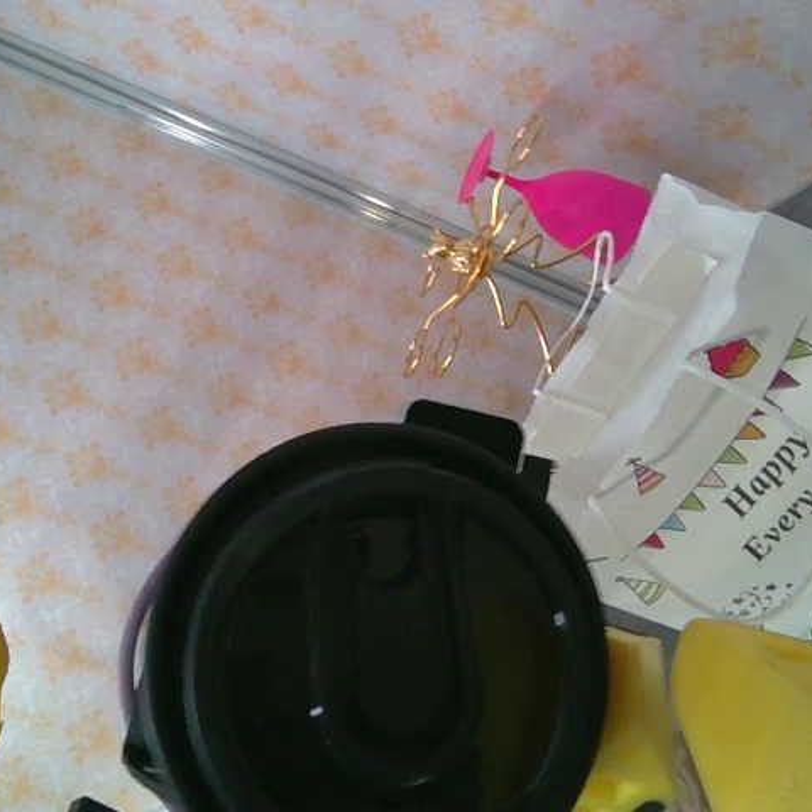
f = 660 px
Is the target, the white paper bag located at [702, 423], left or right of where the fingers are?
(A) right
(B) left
(A) right
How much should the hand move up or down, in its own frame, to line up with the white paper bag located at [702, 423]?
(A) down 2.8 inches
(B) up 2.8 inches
(A) down 2.8 inches
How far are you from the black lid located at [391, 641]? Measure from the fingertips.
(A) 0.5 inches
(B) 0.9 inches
(B) 0.9 inches
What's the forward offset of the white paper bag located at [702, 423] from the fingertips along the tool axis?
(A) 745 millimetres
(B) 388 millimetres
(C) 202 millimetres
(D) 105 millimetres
(C) 202 millimetres
